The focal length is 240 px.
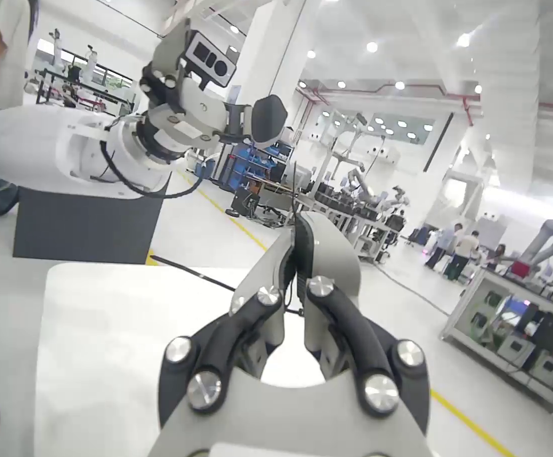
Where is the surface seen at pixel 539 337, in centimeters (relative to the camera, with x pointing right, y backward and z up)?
(280.9, -224.4, -116.9)

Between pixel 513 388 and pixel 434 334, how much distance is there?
2.906 feet

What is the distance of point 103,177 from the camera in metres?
0.33

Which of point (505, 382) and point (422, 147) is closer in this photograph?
point (505, 382)

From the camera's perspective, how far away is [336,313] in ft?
0.24

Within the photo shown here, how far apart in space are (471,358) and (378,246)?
252.0 cm

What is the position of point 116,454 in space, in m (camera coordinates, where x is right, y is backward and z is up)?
(-0.204, -0.284, -0.286)

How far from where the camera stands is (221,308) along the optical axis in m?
0.66

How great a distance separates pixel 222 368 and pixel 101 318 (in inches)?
21.38

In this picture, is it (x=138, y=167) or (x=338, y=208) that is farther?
(x=338, y=208)

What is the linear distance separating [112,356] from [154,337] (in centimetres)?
8.3

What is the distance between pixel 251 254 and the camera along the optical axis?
10.251 feet

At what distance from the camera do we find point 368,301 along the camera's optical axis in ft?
9.73

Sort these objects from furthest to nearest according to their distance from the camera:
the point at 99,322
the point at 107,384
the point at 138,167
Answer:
the point at 99,322 > the point at 107,384 > the point at 138,167

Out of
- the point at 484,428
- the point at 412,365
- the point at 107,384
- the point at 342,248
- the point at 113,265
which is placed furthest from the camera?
the point at 484,428

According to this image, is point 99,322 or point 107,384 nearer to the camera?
point 107,384

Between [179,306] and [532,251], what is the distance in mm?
3971

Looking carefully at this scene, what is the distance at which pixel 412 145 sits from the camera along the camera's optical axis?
5.88 metres

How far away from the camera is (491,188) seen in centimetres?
558.1

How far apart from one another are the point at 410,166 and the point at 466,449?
5.91m

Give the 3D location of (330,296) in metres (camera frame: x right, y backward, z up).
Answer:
(0.019, -0.078, -0.022)

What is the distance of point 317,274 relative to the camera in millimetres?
98

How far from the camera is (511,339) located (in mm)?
2324
